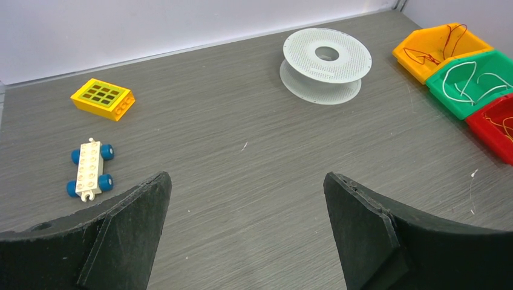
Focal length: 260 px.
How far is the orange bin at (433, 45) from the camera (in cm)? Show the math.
Real size ~ 18.8 cm
Edge pixels: (402, 65), (469, 31)
Apparent size = sqrt((469 - 402)**2 + (65 - 31)**2) = 75 px
Distance = focal length * real size / apparent size = 260 * 18.8 / 75 = 65.2 cm
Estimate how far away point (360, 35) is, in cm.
74.8
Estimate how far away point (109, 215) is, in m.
0.084
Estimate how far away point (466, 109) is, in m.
0.542
